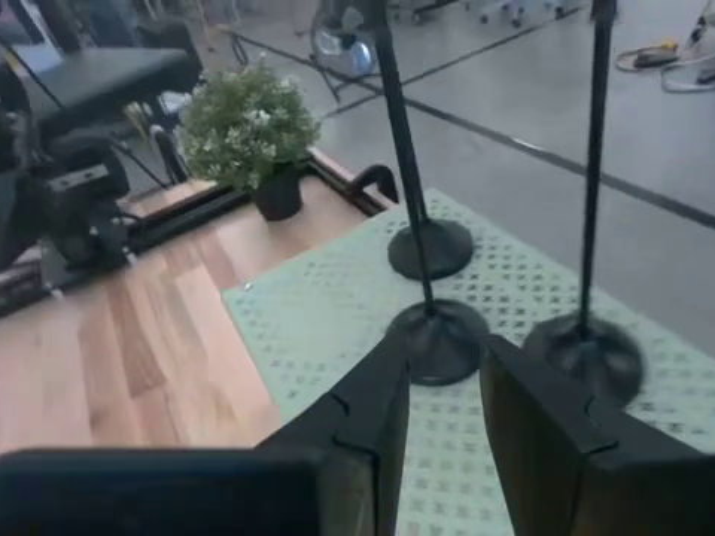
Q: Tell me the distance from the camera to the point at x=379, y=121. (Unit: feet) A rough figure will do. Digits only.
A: 9
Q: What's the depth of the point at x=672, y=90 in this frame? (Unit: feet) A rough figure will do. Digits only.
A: 8
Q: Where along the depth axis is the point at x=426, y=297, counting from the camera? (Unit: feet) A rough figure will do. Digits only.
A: 1
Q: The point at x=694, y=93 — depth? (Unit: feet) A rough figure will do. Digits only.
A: 7
